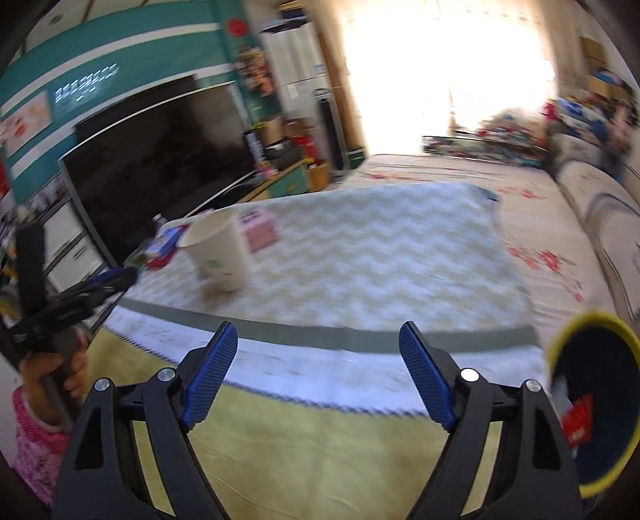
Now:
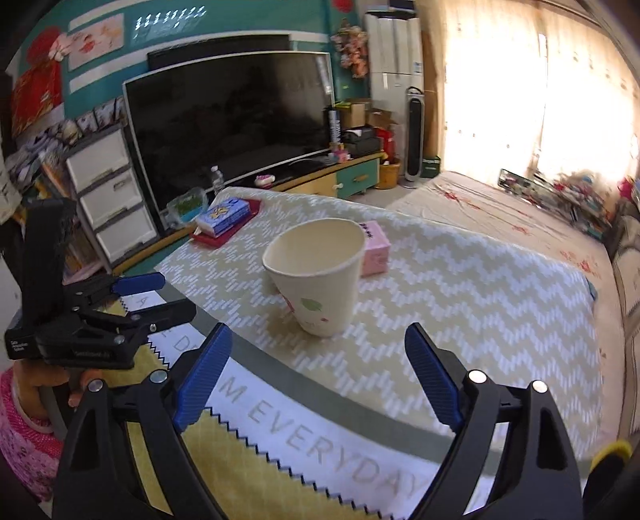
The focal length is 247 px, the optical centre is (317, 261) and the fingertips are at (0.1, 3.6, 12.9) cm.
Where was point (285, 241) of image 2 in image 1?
[191, 232]
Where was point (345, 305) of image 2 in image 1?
[240, 260]
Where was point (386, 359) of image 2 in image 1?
[278, 290]
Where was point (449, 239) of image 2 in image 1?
[322, 200]
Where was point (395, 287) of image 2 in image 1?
[285, 245]
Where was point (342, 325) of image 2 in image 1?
[246, 277]
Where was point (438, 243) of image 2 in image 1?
[315, 206]
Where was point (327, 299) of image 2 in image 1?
[219, 255]
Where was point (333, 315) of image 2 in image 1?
[234, 269]
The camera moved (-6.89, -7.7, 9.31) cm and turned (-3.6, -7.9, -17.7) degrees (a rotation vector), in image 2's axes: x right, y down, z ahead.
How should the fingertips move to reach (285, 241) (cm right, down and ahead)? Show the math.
Match in image 1: (191, 232)
Lens distortion: too large to triangulate
Estimated depth ≈ 20.3 cm
Right of the camera = (x - centre x) × depth / focal length = (285 - 317) × 20.3 / 247 = -2.6 cm
Down from the camera = (y - centre y) × depth / focal length = (241 - 261) × 20.3 / 247 = -1.6 cm
Offset = (right, down, depth) - fingertips = (-2.6, -1.6, 20.3) - (0.1, 3.6, 12.9) = (-2.7, -5.2, 7.4) cm
If I closed now, would that point be between the fingertips? no
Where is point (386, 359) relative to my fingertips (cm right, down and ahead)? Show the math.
Match in image 1: (278, 290)
Lens distortion: too large to triangulate
Estimated depth ≈ 19.1 cm
Right of the camera ≈ 5.8 cm
Down from the camera ≈ 8.2 cm
Offset = (right, down, depth) - fingertips = (5.8, 8.2, 19.1) - (0.1, 3.6, 12.9) = (5.7, 4.6, 6.2) cm
If I closed now, would that point be between the fingertips? no
